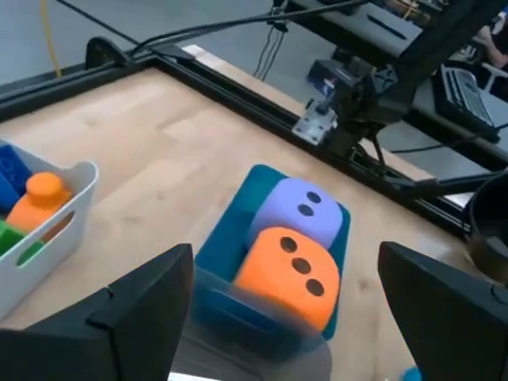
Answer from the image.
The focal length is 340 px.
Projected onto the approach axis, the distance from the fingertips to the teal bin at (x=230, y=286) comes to 12 cm.
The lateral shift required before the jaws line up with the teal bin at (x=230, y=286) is 3 cm to the left.
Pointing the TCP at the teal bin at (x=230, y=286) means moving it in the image down.
